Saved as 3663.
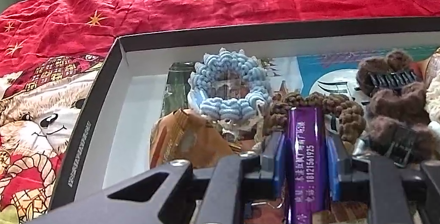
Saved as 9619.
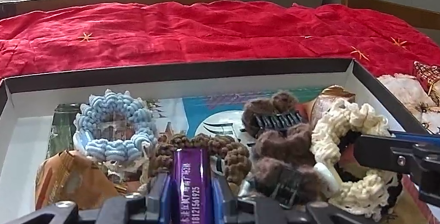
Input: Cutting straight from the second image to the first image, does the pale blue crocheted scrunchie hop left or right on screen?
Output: right
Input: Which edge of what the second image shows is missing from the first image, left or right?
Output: right
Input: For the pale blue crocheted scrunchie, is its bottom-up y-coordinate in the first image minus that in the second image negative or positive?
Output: positive
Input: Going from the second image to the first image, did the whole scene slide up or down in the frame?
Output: up
